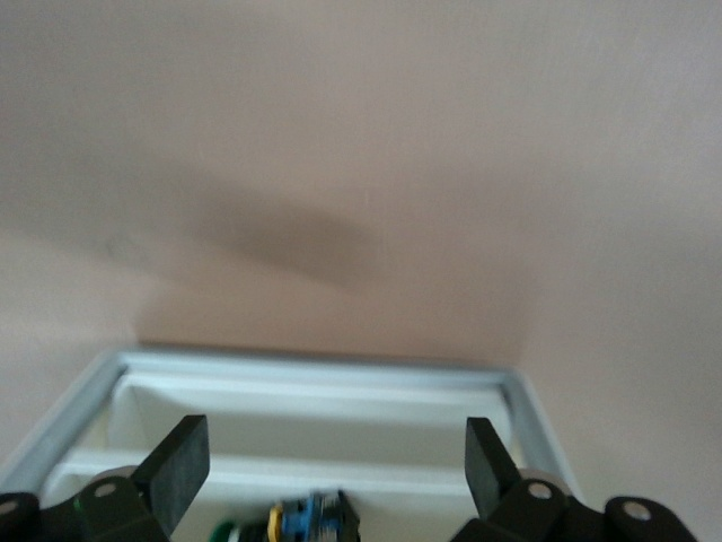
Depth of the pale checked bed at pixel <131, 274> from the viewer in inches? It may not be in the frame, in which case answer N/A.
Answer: N/A
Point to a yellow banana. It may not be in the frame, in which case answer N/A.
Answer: N/A
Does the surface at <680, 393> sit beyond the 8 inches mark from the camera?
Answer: yes
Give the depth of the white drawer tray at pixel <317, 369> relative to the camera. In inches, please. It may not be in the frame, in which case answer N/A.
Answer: ~11.3 inches
